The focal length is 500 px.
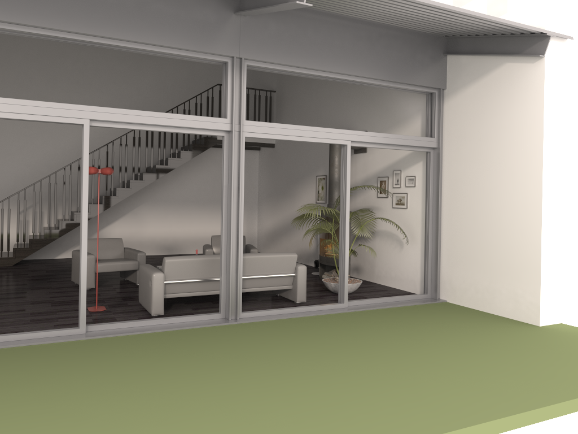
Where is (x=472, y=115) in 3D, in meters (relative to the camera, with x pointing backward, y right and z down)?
(-6.83, 2.51, -1.12)

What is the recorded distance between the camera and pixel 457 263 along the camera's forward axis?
7.03 metres

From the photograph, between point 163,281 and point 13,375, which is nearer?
point 13,375

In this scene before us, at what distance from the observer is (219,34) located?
5.70 meters

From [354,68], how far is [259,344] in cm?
371

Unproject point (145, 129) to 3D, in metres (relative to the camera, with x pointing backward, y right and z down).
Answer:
(-5.46, -1.57, -0.74)

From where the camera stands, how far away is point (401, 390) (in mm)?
3817

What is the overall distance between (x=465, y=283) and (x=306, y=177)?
15.9 ft

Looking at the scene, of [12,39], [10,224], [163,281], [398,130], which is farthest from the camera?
[12,39]

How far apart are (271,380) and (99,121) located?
3177 mm

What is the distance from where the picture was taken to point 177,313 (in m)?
6.19

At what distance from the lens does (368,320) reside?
6022mm

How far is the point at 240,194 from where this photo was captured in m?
5.84

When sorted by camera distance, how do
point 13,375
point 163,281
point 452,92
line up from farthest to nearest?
1. point 452,92
2. point 163,281
3. point 13,375

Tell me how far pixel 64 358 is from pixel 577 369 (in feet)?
14.8

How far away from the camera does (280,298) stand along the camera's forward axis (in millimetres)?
7202

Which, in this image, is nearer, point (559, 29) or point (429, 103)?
point (559, 29)

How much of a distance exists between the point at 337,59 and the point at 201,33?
1792 millimetres

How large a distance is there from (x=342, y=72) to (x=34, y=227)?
7.17 m

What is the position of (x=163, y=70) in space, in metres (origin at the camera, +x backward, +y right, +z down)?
(-13.16, -3.29, -3.33)

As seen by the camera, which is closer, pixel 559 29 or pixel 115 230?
pixel 559 29

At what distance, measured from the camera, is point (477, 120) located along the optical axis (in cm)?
676

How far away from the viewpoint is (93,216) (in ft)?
34.6
